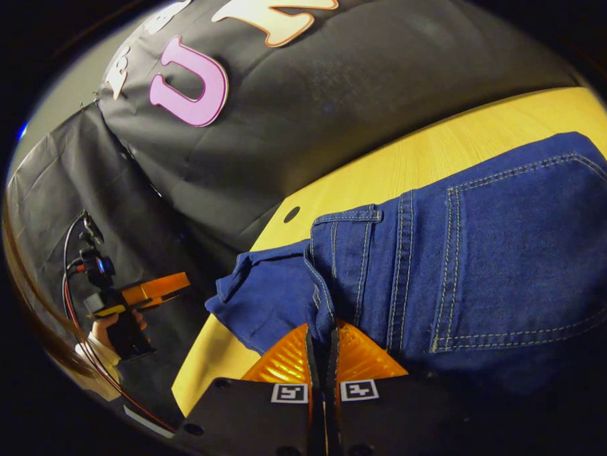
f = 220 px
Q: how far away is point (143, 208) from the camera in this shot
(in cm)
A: 64.3
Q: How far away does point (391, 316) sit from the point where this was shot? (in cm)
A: 10.9
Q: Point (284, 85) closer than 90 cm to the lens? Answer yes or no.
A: Yes
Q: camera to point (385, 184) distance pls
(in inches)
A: 11.5
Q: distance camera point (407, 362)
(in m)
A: 0.085
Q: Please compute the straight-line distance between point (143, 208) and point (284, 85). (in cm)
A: 67.1
